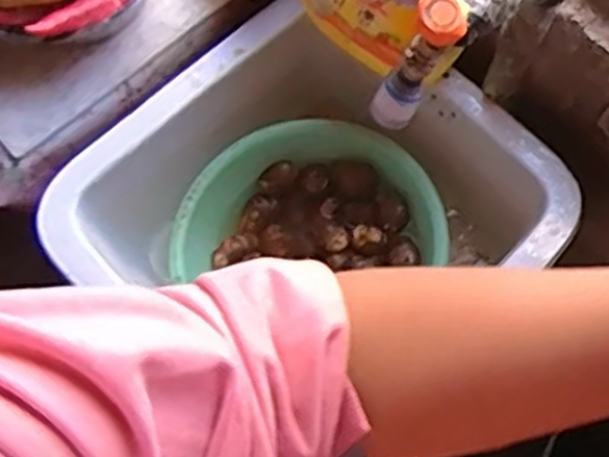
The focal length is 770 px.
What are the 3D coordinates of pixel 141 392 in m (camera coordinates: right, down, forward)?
(-0.052, 0.053, 0.271)

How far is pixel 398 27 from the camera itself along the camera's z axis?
0.761 metres

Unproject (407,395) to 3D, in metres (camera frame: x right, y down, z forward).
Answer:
(0.045, 0.071, 0.335)

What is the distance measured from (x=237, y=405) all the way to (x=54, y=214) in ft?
2.061

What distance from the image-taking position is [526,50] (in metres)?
0.786

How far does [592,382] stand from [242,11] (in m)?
0.718

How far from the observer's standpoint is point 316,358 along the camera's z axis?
32.0 cm

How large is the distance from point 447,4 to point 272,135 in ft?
1.306

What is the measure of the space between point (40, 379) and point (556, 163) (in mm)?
715

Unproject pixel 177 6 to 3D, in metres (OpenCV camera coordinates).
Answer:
(-0.149, -0.267, 0.935)

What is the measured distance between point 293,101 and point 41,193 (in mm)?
316

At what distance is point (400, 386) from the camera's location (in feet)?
1.093

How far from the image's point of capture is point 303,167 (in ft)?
3.196

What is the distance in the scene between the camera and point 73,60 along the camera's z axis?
933mm

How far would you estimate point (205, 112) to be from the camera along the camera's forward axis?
0.925m

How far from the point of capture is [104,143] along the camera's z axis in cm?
89.0

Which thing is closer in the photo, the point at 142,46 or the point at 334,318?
the point at 334,318

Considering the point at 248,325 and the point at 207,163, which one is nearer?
the point at 248,325

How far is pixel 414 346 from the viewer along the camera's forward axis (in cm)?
32.9

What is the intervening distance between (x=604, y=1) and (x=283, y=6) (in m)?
0.392
